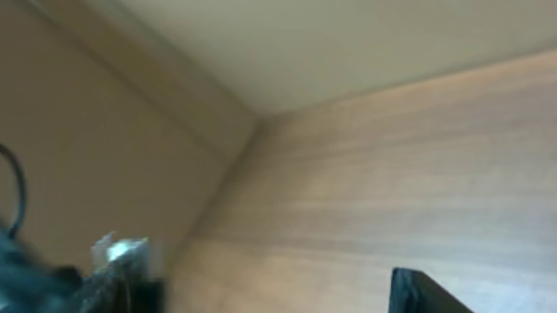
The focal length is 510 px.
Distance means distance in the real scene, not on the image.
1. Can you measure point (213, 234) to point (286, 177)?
0.183 meters
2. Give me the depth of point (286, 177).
0.790 meters
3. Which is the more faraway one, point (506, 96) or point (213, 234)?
Point (213, 234)
